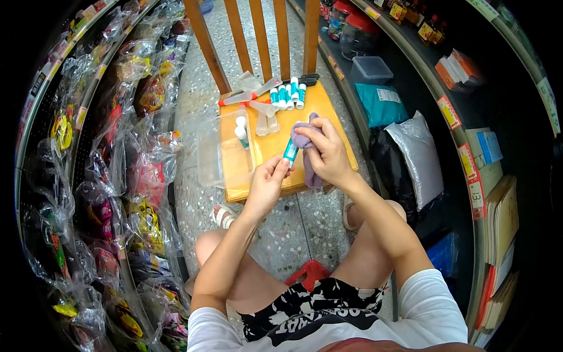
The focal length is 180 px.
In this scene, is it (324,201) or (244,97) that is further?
(324,201)

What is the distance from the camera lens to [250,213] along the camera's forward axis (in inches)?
11.88

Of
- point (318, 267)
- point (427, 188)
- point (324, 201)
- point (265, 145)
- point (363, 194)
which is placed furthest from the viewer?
point (324, 201)

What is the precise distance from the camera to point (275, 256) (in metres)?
0.805

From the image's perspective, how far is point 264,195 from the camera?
0.989 ft

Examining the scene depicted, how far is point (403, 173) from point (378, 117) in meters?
0.312

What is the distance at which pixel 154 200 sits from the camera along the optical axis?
0.668 metres

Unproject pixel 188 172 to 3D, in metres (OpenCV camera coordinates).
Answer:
(-0.562, -0.037, 0.887)

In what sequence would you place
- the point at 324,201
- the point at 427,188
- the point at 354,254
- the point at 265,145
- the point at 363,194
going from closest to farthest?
the point at 363,194 < the point at 354,254 < the point at 265,145 < the point at 427,188 < the point at 324,201

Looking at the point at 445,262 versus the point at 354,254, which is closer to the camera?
the point at 354,254

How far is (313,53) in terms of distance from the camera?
1.541ft

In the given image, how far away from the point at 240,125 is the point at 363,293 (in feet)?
1.777

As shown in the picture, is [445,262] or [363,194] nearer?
[363,194]

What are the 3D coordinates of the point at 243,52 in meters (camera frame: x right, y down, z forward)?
(-0.129, -0.353, 0.400)

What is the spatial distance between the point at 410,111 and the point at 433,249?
0.688 metres

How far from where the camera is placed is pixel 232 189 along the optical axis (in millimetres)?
474

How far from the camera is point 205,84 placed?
3.394 feet

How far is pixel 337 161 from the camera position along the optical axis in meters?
0.297

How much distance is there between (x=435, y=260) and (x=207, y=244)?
0.935 m

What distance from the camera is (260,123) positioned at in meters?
0.498

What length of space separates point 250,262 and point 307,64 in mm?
621

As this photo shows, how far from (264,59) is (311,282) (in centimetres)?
79.7

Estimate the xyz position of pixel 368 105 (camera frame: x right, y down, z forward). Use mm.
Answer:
(379, -355, 759)
